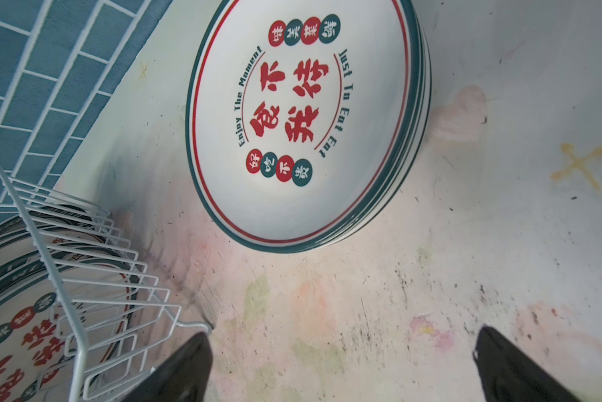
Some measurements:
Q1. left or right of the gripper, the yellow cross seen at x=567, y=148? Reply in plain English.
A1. For alignment with the yellow cross seen at x=567, y=148, the direction of travel is right.

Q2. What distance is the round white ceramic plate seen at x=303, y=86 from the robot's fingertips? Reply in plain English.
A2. The distance separating the round white ceramic plate seen at x=303, y=86 from the fingertips is 0.154m.

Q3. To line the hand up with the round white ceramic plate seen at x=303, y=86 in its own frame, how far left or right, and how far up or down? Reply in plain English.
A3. The sideways and vertical offset from the gripper's axis to the round white ceramic plate seen at x=303, y=86 is 0.023m left and 0.062m up.

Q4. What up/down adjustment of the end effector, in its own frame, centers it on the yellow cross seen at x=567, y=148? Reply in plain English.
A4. In the gripper frame, the yellow cross seen at x=567, y=148's up/down displacement from the approach line is 0.040m up.

